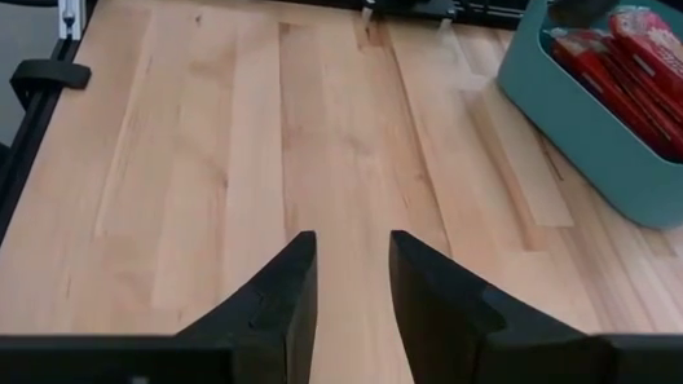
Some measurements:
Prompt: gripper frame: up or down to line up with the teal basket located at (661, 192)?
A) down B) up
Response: A)

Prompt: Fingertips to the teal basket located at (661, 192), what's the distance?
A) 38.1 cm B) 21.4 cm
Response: A)

